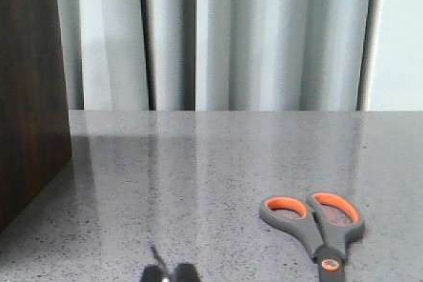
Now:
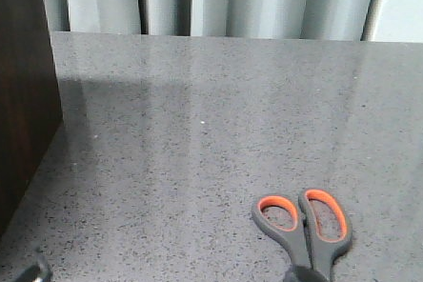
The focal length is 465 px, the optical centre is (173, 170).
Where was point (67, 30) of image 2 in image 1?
[81, 108]
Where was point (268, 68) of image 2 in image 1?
[269, 127]
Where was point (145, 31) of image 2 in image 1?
[153, 109]
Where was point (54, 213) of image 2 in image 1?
[57, 216]
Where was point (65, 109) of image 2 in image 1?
[75, 153]
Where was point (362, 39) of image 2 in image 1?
[357, 110]
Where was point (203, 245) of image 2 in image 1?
[209, 236]
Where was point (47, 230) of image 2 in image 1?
[48, 227]
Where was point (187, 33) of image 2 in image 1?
[192, 109]
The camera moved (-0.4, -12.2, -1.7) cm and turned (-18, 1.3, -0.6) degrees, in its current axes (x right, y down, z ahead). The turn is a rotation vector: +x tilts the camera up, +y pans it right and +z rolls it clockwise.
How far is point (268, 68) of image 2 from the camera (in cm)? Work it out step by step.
Match in image 1: (269, 127)
Lens distortion: small
Without the rotation = (269, 127) rotated by (18, -1.3, 0.6) degrees = (267, -28)
Parallax in y = -28 - 68 = -96 px
Pixels from centre = -28 - 170 = -198 px
Depth = (focal length * move down - pixels from centre * move ahead) / parallax = (465 * (-12.2) - (-198) * (-1.7)) / (-96) = (-5673 - 336.6) / (-96) = -6009.6 / (-96) = 62.6 cm
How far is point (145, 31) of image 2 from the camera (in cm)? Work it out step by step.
Match in image 1: (153, 109)
Lens distortion: small
Without the rotation = (153, 109) rotated by (18, -1.3, 0.6) degrees = (141, -52)
Parallax in y = -52 - 31 = -83 px
Pixels from centre = -52 - 170 = -222 px
Depth = (focal length * move down - pixels from centre * move ahead) / parallax = (465 * (-12.2) - (-222) * (-1.7)) / (-83) = (-5673 - 377.4) / (-83) = -6050.4 / (-83) = 72.9 cm
